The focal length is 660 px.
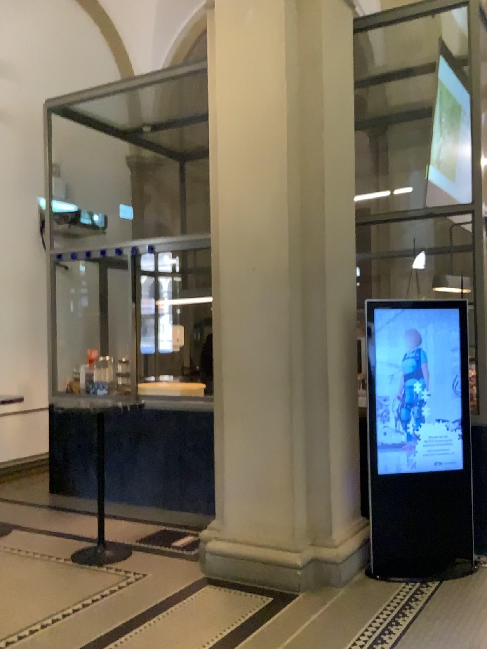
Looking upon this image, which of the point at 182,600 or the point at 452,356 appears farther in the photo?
the point at 452,356

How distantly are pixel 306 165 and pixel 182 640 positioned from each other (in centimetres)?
293

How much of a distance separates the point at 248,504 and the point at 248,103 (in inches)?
106

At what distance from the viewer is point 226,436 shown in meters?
4.52

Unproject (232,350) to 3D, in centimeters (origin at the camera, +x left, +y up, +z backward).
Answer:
(7, -18, -448)

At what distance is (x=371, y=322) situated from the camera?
4465 millimetres

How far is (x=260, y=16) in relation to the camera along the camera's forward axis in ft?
14.3

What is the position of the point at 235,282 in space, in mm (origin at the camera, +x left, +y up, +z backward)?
(52, 283, -4455)

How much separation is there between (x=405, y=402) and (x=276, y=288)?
1188 millimetres

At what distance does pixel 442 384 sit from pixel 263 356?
50.2 inches

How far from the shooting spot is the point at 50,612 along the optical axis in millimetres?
3829

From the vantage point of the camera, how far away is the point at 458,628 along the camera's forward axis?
3.51 meters

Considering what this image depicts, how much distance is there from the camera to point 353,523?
4.63m

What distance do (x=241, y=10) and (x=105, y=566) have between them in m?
3.88

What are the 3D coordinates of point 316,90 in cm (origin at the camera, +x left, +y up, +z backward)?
(-48, 154, -435)

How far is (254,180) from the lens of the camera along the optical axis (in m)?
4.40

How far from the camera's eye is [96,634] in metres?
3.55

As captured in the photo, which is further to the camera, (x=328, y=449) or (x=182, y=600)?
(x=328, y=449)

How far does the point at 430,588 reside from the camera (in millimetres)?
4090

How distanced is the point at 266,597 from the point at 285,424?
1056 millimetres
